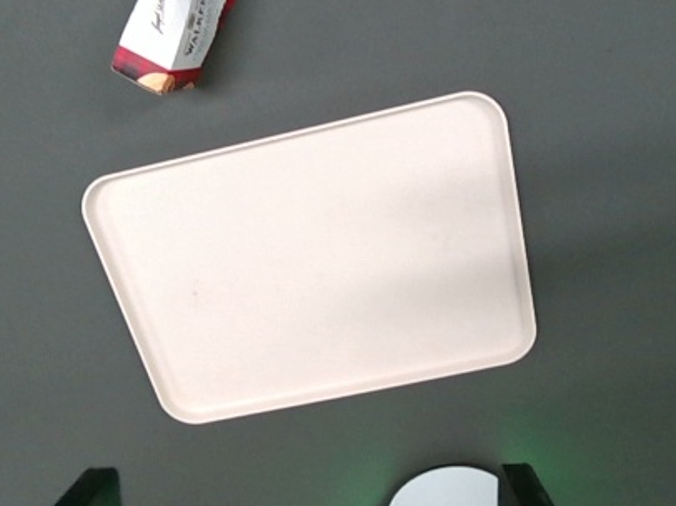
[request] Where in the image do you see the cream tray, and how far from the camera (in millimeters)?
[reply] [315, 253], 587 millimeters
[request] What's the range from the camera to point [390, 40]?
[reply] The estimated depth of point [390, 40] from the camera is 515 millimeters.
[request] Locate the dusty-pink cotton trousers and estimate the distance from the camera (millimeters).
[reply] I can't tell, because I don't see any dusty-pink cotton trousers.
